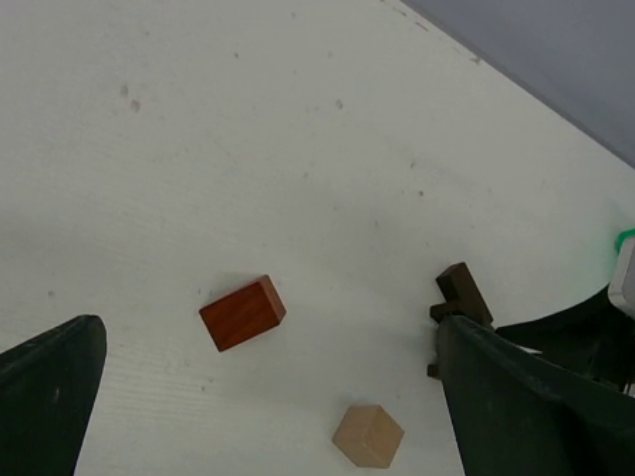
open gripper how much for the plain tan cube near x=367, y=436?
Close to 4 cm.
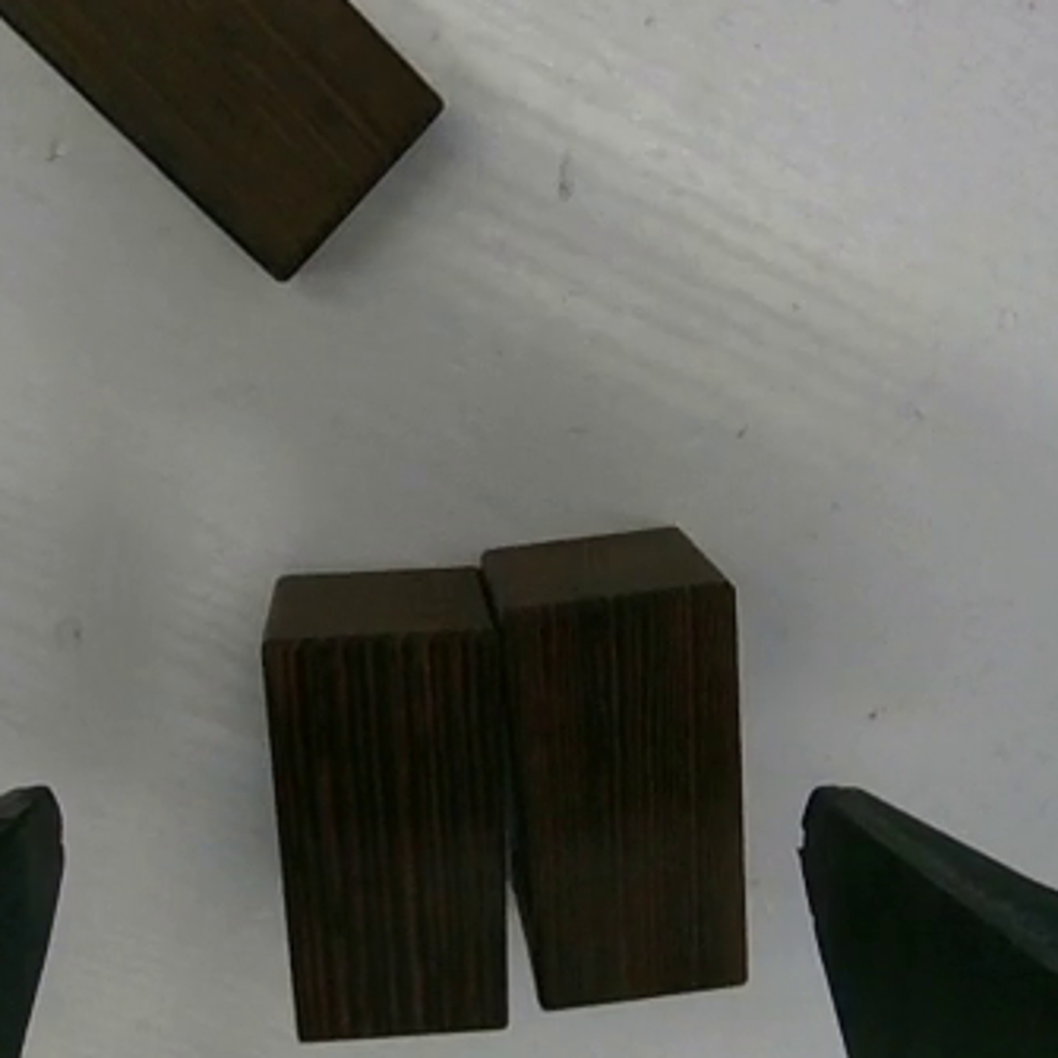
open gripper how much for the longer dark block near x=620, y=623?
Close to 3 cm.
